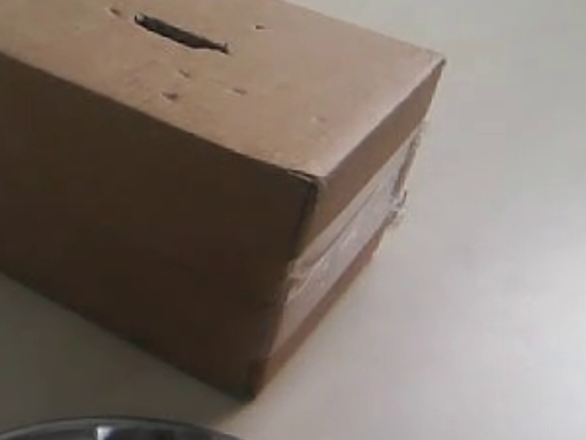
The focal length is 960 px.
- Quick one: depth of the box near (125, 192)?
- 35.2 centimetres
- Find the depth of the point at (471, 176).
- 55.7 centimetres
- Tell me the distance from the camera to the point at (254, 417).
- 37.1 centimetres
